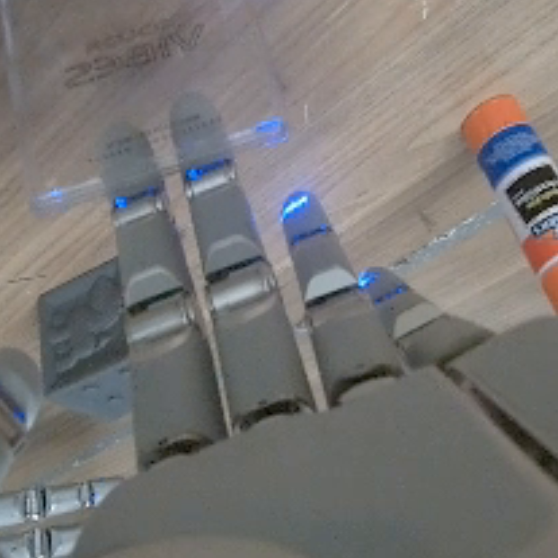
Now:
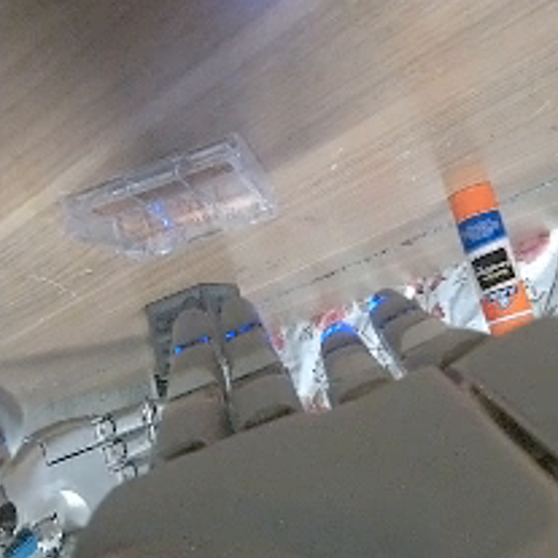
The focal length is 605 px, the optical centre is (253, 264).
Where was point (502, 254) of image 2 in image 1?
[548, 174]
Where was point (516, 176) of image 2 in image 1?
[548, 103]
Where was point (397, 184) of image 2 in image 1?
[400, 22]
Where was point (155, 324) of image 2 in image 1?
[48, 325]
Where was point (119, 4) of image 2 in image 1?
out of view
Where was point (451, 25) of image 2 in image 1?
out of view
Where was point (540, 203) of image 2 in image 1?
out of view
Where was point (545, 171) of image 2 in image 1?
out of view
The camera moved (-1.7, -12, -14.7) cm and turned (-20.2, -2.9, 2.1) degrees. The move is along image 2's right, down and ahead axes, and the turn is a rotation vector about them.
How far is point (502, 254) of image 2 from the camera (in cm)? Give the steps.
In image 1: (548, 174)
Lens distortion: small, but non-square pixels can throw off triangulation
Depth by eye ≈ 36.6 cm
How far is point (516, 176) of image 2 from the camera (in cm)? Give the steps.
In image 1: (548, 103)
Lens distortion: small, but non-square pixels can throw off triangulation
Depth by eye ≈ 38.7 cm
